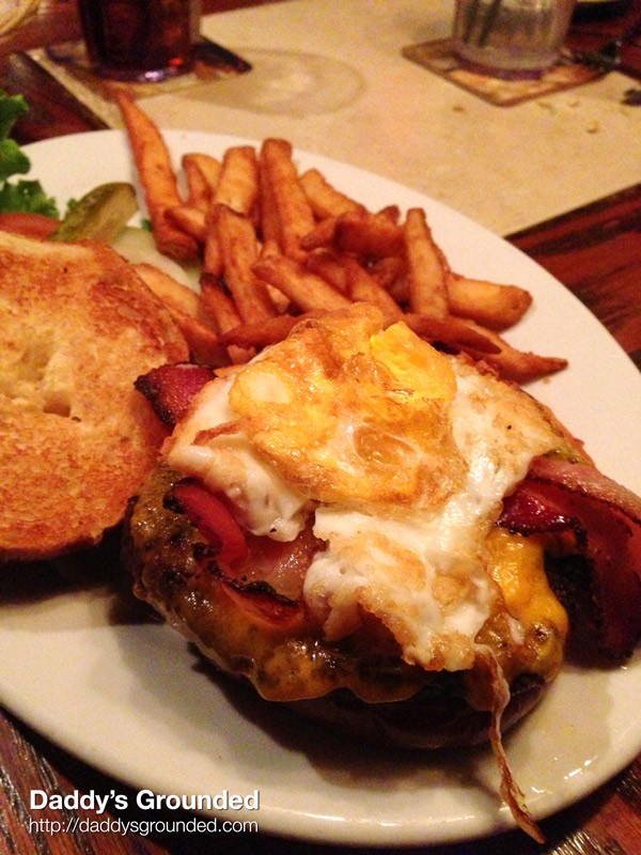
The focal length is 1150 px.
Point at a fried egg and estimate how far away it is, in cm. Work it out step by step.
Location: (373, 472)
Edge pixels: (248, 363), (520, 630)
Size in pixels = √((520 − 248)² + (630 − 363)²) = 381 px
Real size ≈ 9.1 cm
Depth = focal length × real size / size in pixels = 1150 × 9.1 / 381 = 27.5 cm
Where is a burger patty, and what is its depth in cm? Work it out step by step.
Location: (296, 642)
Edge pixels: (123, 546), (479, 742)
Size in pixels = √((479 − 123)² + (742 − 546)²) = 406 px
Real size ≈ 9.4 cm
Depth = focal length × real size / size in pixels = 1150 × 9.4 / 406 = 26.6 cm
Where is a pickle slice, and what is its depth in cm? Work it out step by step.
Location: (99, 214)
Edge pixels: (50, 239), (135, 192)
Size in pixels = √((135 − 50)² + (239 − 192)²) = 97 px
Real size ≈ 3.3 cm
Depth = focal length × real size / size in pixels = 1150 × 3.3 / 97 = 39.1 cm
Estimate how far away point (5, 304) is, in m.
0.328
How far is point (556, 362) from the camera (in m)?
0.366
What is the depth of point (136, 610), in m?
0.292
